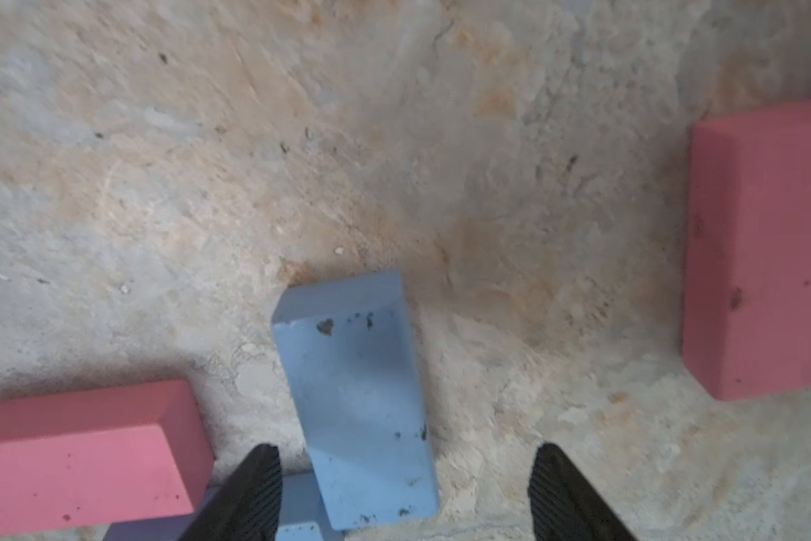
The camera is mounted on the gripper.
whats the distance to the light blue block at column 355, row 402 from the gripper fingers 1.7cm
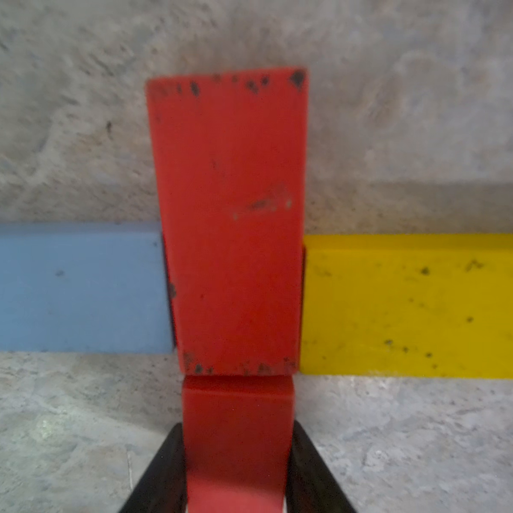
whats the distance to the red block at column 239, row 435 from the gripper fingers 2.2cm
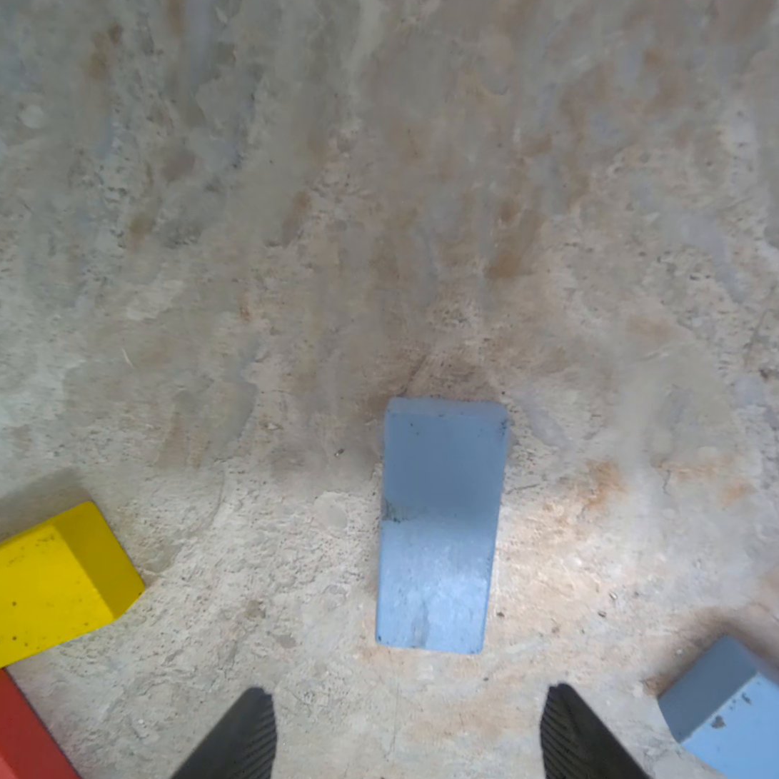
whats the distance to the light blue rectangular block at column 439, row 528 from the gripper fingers 3.3cm
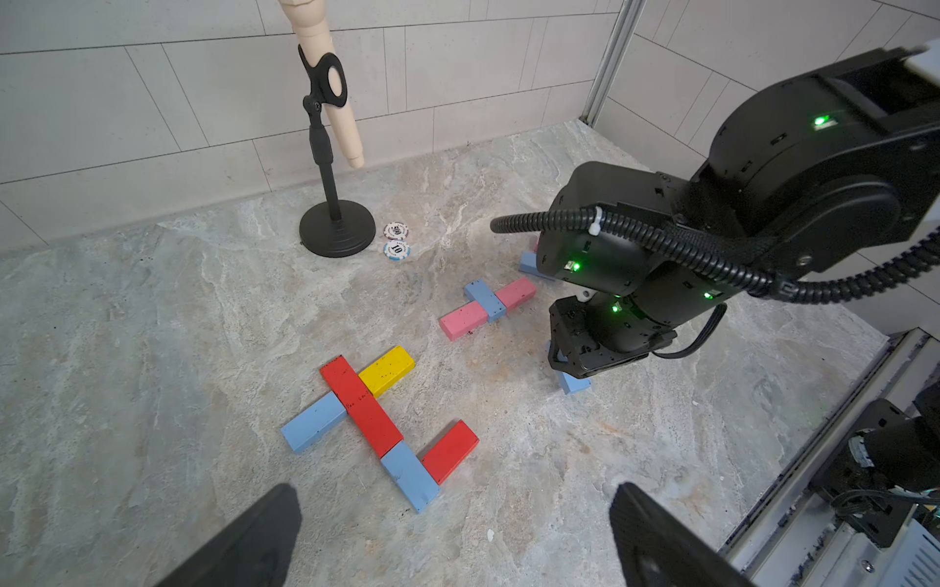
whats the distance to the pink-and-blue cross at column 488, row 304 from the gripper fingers 36.2cm
